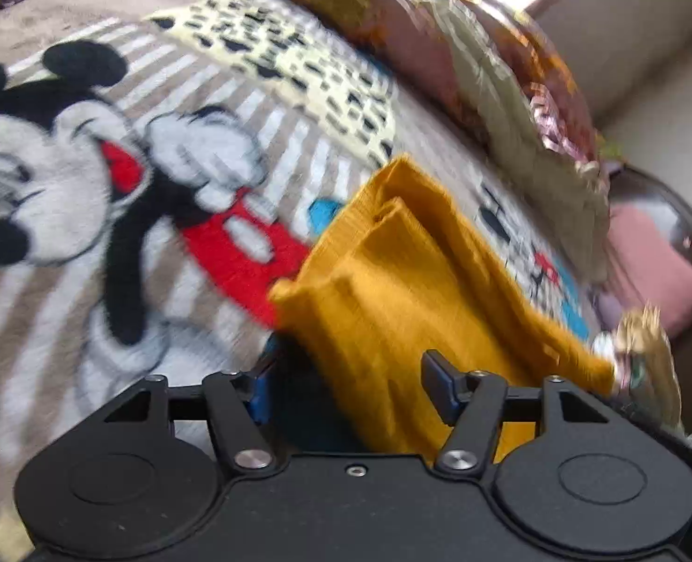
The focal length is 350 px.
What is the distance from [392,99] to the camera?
478 millimetres

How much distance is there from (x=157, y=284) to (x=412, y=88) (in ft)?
2.106

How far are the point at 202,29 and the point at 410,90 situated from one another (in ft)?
1.453

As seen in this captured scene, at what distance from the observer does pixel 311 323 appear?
0.128 metres

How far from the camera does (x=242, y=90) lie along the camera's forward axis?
0.241 metres

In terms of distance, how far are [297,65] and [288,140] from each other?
0.529 feet

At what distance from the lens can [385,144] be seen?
35.9 cm

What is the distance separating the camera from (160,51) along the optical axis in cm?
20.5

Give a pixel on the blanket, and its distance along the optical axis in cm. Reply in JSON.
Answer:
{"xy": [75, 303], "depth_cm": 10.6}

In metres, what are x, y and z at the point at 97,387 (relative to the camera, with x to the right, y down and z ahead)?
(-0.091, 0.039, 0.099)

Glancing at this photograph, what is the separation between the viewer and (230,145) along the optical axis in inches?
7.99

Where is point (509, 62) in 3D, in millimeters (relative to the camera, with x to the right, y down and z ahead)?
(416, -564, 694)

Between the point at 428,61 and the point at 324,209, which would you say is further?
the point at 428,61

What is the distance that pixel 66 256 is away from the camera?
11.0cm

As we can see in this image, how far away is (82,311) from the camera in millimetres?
106

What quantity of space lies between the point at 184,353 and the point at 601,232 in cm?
114.5

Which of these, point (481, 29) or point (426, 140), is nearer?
point (426, 140)

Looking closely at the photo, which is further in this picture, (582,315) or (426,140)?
(582,315)

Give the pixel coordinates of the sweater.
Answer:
(402, 294)

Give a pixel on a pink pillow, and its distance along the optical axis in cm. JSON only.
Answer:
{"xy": [654, 275], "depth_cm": 81.0}
